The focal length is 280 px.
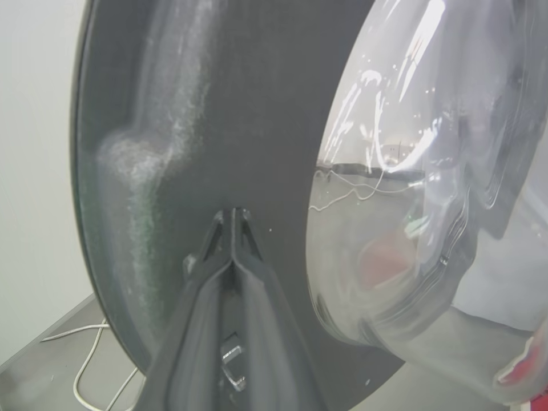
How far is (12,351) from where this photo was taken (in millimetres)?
597

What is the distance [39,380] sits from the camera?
614 millimetres

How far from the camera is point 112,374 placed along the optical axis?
24.09 inches

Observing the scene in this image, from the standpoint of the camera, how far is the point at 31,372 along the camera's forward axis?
0.632 meters

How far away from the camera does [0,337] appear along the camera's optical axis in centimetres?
57.0

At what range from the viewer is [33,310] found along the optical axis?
0.588 metres

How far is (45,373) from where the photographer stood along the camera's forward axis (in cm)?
62.9

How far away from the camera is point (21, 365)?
0.647 metres

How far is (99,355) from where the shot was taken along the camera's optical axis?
65.5cm

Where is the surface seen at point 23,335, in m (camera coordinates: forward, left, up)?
(0.597, 0.595, -0.314)
